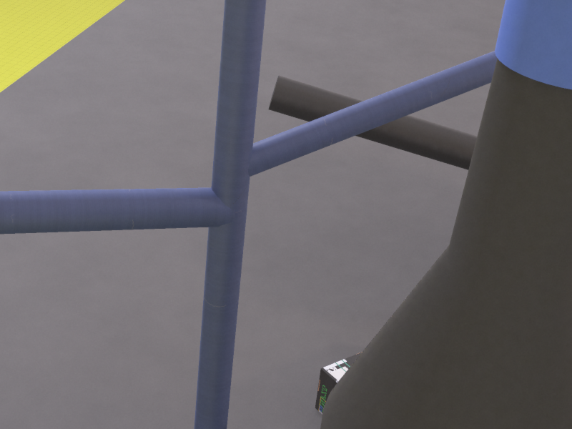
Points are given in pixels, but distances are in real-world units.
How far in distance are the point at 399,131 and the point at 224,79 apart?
0.336m

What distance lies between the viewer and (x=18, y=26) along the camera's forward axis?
11.226ft

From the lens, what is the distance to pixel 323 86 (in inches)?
36.86

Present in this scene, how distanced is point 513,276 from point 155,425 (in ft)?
1.116

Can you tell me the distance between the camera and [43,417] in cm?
50.8

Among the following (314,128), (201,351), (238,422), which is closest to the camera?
(314,128)

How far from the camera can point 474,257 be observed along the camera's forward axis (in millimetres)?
208

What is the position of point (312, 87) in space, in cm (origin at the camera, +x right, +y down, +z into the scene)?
(1.6, -7.7, 60.7)

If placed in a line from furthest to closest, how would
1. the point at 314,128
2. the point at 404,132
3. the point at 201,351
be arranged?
the point at 404,132 > the point at 201,351 > the point at 314,128

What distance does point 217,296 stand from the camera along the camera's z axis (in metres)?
0.315

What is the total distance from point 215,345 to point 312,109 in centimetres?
30.0

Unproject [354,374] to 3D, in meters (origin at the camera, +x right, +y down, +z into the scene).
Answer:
(0.016, 0.038, 0.240)

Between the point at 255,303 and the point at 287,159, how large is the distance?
32.4 centimetres

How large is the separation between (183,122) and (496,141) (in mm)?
653

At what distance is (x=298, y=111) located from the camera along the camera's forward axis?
605 mm

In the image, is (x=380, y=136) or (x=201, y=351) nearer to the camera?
(x=201, y=351)

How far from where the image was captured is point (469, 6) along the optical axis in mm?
1209

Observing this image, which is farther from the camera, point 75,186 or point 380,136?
point 75,186

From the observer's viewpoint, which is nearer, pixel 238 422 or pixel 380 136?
pixel 238 422

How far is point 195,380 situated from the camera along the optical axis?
545 millimetres

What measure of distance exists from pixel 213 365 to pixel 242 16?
11.9 cm

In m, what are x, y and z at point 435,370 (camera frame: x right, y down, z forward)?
(0.032, 0.033, 0.214)

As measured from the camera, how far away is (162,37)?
1.009 metres
